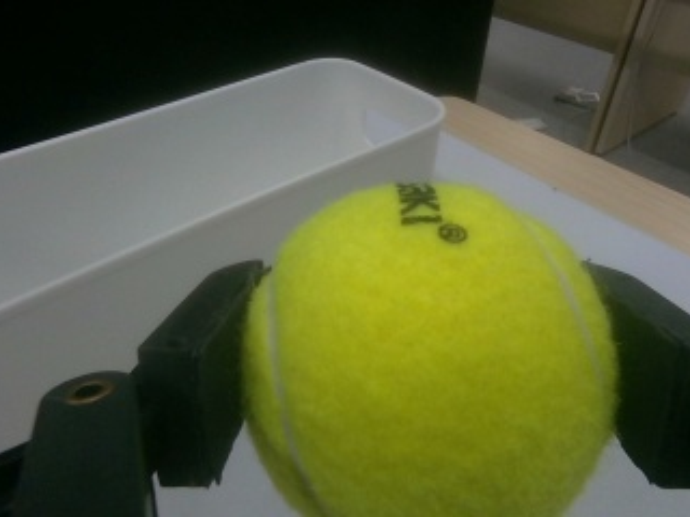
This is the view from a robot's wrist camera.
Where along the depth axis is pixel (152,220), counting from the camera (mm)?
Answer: ~248 mm
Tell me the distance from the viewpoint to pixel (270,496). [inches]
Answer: ~7.2 in
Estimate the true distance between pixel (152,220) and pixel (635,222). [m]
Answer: ~0.318 m
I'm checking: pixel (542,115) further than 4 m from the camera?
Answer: nope
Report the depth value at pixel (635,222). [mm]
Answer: ~325 mm
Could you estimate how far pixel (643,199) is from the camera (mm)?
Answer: ~347 mm
